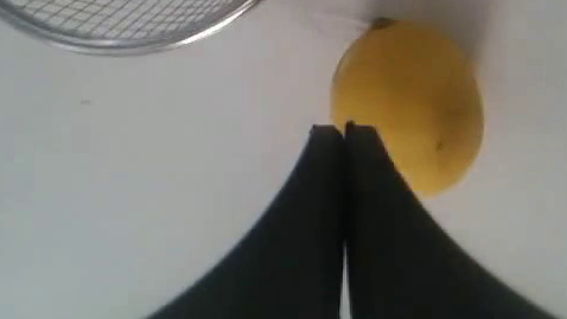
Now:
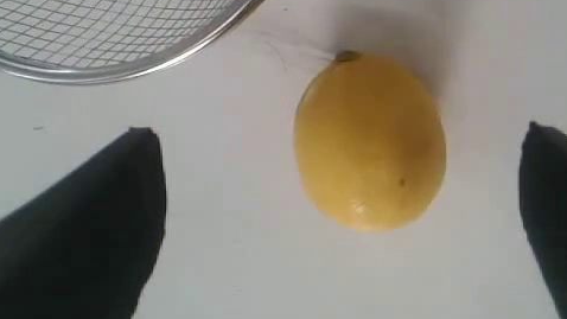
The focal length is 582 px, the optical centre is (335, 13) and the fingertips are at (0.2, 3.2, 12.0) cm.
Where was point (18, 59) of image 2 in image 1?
[62, 31]
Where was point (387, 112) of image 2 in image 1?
[424, 77]
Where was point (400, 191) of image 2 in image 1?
[438, 154]
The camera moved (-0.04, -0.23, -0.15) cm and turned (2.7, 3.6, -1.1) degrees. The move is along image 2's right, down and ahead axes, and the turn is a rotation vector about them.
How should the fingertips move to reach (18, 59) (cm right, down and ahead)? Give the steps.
Match in image 1: (62, 31)
Lens distortion: small
Corrected for the turn = (62, 31) rotated by (-2.7, -3.6, 1.1) degrees = (15, 54)
Shift in y = 54 - 59 = -5 px, too small to triangulate
Depth ≈ 22.0 cm
Right of the camera ≈ -11.8 cm
Down from the camera ≈ 1.7 cm
From the fingertips = (right, down, depth) - fingertips = (-11.8, 1.7, 22.0) - (0.2, 3.2, 12.0) = (-12.0, -1.5, 10.0) cm
Between the fingers? no
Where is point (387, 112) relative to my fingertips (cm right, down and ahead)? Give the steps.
Match in image 1: (424, 77)
Lens distortion: small
Corrected for the turn = (424, 77) rotated by (-2.7, -3.6, 1.1) degrees = (386, 106)
Shift in y = 106 - 112 = -6 px, too small to triangulate
Depth ≈ 20.7 cm
Right of the camera = (x - centre x) × depth / focal length = (387 - 335) × 20.7 / 582 = 1.8 cm
Down from the camera = (y - centre y) × depth / focal length = (112 - 13) × 20.7 / 582 = 3.5 cm
From the fingertips = (right, down, depth) - fingertips = (1.8, 3.5, 20.7) - (0.2, 3.2, 12.0) = (1.6, 0.3, 8.7) cm
Between the fingers? no
